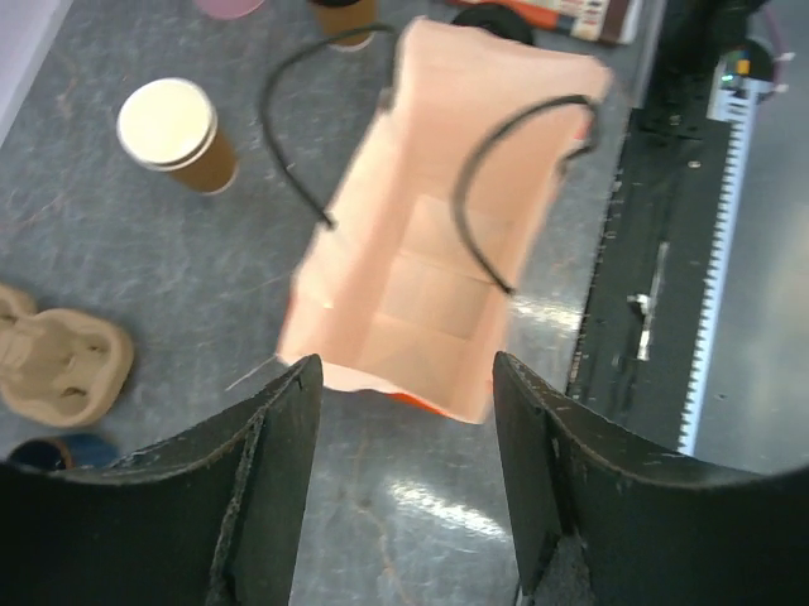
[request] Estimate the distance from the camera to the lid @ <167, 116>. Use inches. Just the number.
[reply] 18.3
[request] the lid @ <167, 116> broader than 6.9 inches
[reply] no
